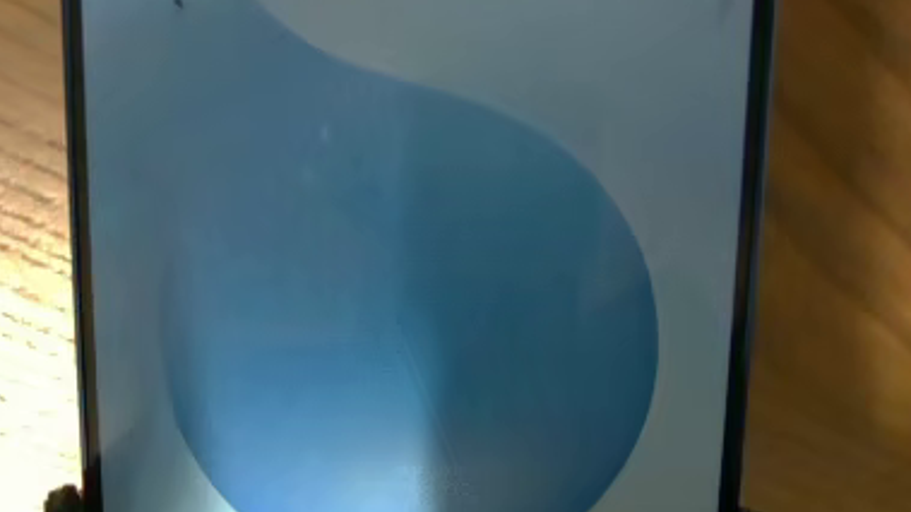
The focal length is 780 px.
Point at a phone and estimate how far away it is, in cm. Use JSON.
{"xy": [421, 46], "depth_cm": 7.6}
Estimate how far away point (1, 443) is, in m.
0.130
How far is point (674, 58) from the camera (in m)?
0.077
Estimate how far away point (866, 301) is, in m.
0.150
